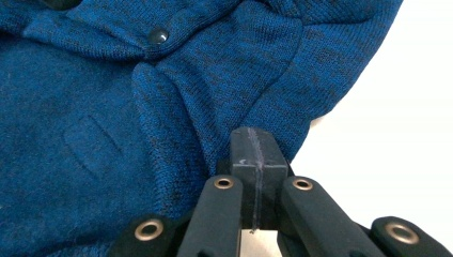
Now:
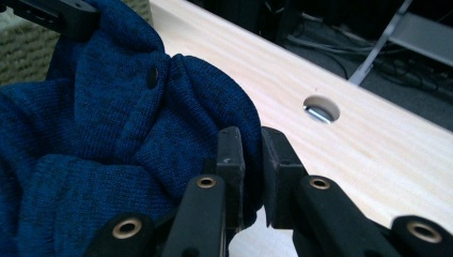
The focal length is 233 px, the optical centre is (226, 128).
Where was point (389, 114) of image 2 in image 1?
out of view
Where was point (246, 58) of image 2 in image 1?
out of view
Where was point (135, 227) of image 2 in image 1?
on the gripper
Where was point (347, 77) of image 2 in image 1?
out of view
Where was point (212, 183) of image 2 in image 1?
on the gripper
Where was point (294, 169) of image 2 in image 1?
on the gripper
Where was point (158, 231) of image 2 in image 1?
on the gripper
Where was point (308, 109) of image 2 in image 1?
out of view
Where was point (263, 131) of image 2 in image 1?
on the gripper
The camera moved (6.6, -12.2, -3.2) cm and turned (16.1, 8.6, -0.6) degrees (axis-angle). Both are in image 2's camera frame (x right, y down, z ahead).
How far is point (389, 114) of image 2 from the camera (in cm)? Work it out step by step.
Match in image 1: out of view, so can't triangulate
Depth ~ 32.2 cm
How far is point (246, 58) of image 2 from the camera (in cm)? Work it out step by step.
Match in image 1: out of view, so can't triangulate
Depth ~ 37.3 cm
